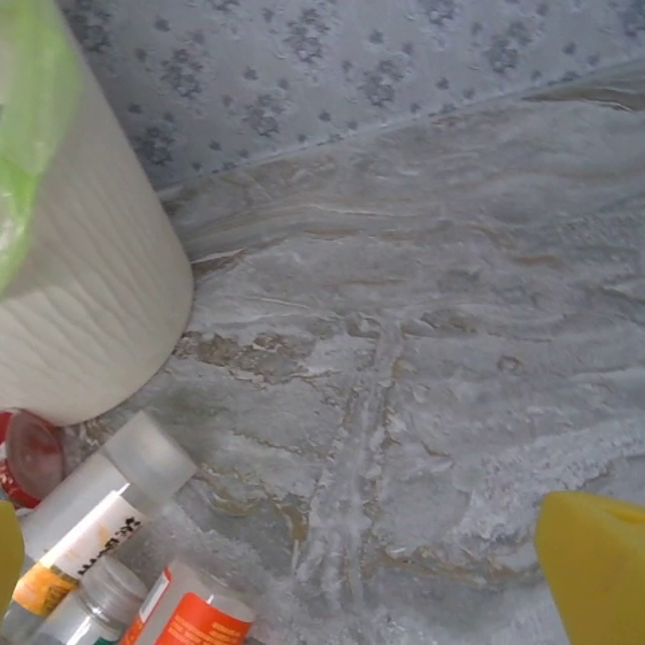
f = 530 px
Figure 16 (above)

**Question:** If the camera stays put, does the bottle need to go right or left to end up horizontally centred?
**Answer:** right

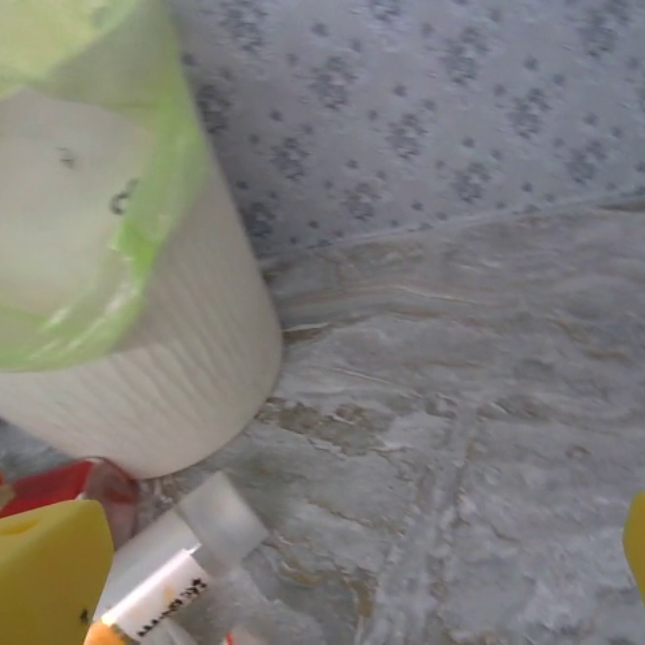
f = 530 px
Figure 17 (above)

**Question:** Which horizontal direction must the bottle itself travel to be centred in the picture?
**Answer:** right

